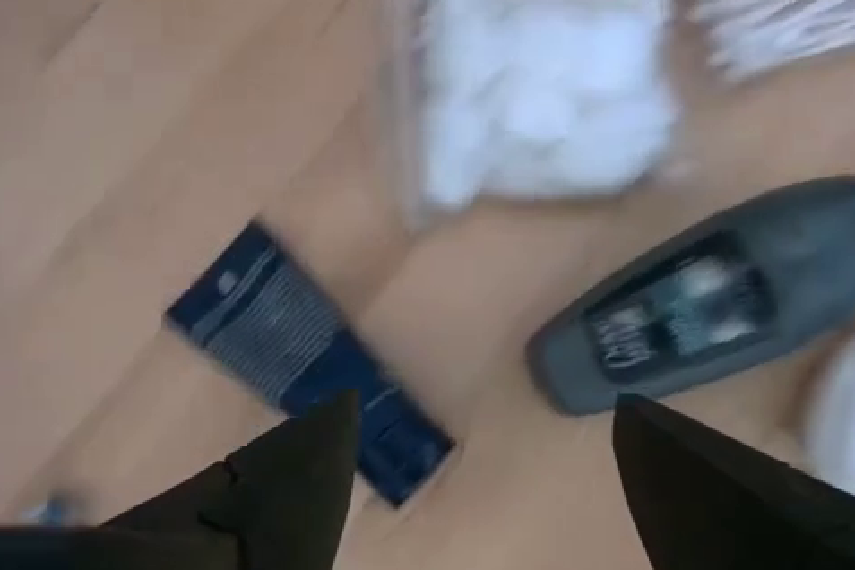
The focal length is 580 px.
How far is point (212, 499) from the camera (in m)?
0.06
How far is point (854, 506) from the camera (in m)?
0.06
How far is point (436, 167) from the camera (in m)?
0.18
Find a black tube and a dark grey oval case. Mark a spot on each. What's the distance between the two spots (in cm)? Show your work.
Black tube: pixel (305, 362), depth ≈ 17.8 cm
Dark grey oval case: pixel (717, 302), depth ≈ 16.1 cm
Offset in the image plane ≈ 12.0 cm
Depth offset = 17.8 − 16.1 = 1.7 cm
Total distance = √(offset in the image plane² + depth offset²) = √(12.0² + 1.7²) = 12.1 cm
